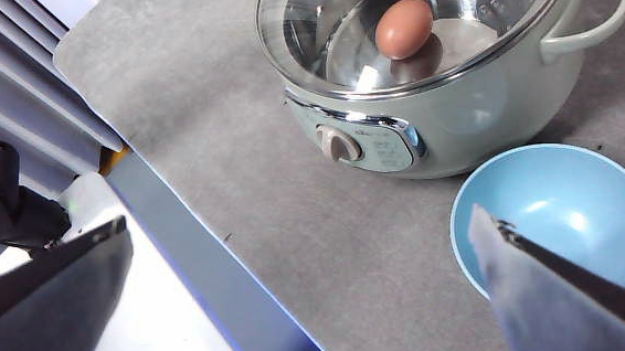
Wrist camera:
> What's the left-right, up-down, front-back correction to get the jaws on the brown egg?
0.081 metres right / 0.004 metres up / 0.303 metres forward
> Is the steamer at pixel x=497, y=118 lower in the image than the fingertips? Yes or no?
no
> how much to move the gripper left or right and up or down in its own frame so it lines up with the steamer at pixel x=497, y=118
0.132 metres right / 0.043 metres down
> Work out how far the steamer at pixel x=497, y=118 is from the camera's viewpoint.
roughly 0.344 metres
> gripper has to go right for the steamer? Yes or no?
yes
